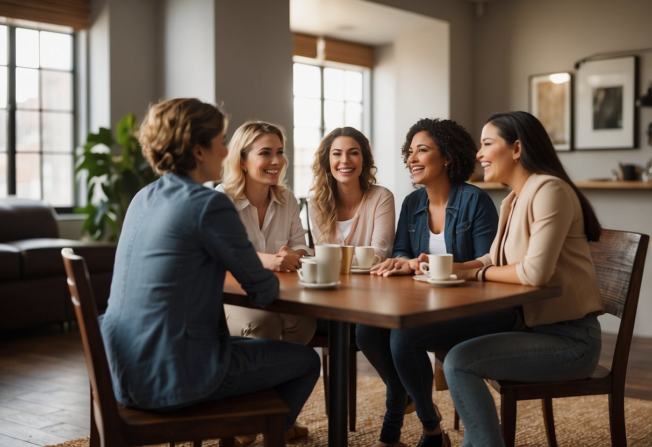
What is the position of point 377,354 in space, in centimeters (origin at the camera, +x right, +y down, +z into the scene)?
(18, 46, 240)

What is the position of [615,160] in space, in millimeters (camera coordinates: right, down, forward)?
(2243, -486, 5336)

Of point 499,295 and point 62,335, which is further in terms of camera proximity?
point 62,335

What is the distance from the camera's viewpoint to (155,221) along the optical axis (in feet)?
5.11

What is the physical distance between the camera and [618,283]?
203cm

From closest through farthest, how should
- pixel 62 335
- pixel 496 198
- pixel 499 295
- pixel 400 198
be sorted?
pixel 499 295 < pixel 62 335 < pixel 496 198 < pixel 400 198

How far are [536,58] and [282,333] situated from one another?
4.36 m

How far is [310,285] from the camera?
1.72 metres

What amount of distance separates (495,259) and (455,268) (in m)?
0.12

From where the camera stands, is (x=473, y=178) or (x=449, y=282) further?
(x=473, y=178)

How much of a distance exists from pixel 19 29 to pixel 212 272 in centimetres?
445

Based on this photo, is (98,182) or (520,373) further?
(98,182)

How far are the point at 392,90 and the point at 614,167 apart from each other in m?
2.38

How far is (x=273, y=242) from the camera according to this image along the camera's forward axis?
260 centimetres

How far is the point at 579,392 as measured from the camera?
1.89 meters

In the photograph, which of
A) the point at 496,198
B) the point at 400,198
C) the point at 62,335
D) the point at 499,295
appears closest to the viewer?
the point at 499,295

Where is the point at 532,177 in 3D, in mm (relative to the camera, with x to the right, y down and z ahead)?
(579, -129, 1930)

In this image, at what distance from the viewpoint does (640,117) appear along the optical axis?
5.19 meters

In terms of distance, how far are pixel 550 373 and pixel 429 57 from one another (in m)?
4.89

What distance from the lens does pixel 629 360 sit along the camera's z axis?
3.89 metres

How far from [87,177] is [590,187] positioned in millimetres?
3677

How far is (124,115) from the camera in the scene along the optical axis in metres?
5.27

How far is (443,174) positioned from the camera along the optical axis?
255 cm
